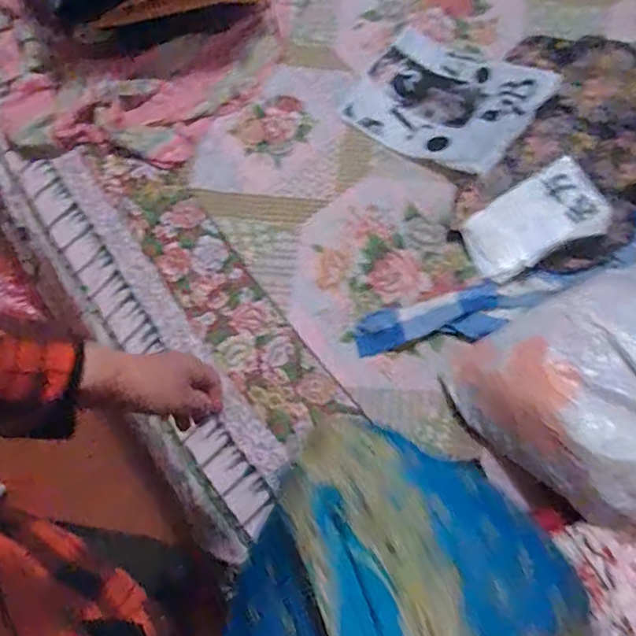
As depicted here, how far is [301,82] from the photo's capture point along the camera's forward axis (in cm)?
106.6

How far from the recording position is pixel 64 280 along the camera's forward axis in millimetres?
977

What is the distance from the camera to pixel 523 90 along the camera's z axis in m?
0.99

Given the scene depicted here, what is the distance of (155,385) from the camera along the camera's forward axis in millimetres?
489

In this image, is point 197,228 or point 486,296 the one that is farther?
point 197,228

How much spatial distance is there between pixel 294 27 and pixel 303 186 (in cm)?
34.5

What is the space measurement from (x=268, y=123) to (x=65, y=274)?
448mm

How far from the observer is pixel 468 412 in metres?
0.83

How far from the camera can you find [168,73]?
3.411 ft

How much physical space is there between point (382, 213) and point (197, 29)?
1.641 feet

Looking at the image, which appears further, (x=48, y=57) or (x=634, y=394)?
(x=48, y=57)

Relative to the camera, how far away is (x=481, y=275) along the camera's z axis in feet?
3.01

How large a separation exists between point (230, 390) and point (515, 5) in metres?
0.95

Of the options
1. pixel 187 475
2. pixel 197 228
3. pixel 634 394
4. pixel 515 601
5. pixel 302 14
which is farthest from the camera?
pixel 302 14

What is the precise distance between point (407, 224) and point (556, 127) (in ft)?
1.15

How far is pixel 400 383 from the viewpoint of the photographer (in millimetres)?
881

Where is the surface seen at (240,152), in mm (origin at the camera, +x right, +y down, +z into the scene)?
(-139, -298, 1023)

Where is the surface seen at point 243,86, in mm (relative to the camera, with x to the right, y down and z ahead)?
(-139, -432, 1061)

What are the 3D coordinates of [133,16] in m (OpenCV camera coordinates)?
(-0.311, -0.508, 0.959)

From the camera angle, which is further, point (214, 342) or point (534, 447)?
point (214, 342)

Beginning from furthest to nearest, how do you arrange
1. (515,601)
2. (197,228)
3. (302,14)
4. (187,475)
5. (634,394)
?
(302,14) → (197,228) → (187,475) → (634,394) → (515,601)

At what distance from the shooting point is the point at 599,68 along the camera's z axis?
102.4 cm

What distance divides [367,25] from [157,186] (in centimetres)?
52.2
